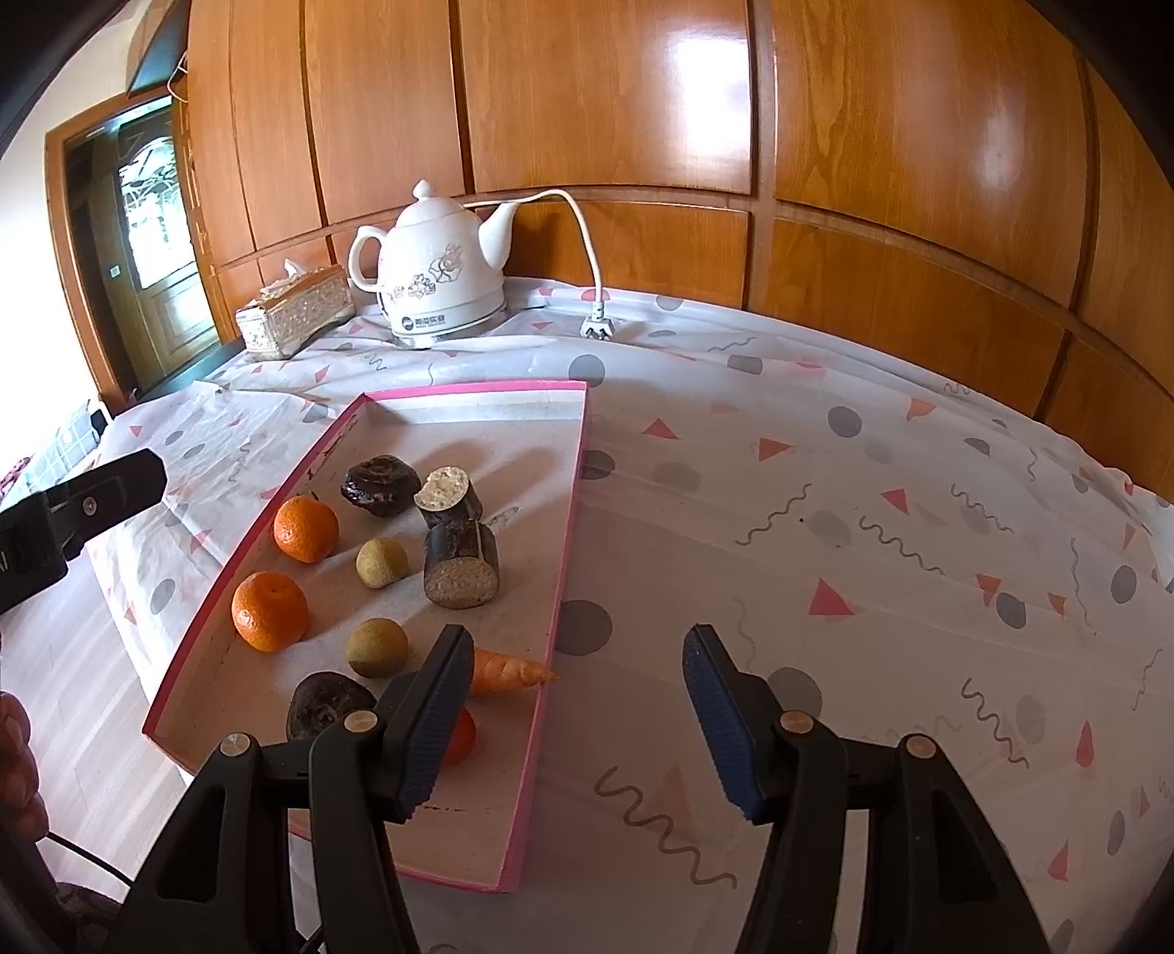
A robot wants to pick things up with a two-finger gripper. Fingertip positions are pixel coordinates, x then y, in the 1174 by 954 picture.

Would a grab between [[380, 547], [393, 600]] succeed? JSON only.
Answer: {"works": true}

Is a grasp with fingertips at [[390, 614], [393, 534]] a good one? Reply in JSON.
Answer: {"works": true}

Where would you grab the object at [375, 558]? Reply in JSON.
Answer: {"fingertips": [[349, 591], [418, 547]]}

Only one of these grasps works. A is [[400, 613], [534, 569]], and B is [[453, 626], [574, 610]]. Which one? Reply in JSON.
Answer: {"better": "A", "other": "slips"}

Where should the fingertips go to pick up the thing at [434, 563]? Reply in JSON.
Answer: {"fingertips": [[413, 584], [524, 573]]}

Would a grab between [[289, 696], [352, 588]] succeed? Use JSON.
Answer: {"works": false, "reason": "misses"}

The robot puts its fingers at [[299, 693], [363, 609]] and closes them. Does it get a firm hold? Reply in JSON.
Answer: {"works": false, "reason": "misses"}

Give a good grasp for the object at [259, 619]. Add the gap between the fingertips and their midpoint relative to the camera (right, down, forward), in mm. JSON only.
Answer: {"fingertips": [[247, 672], [307, 575]], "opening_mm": 66, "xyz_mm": [-153, 56, 189]}

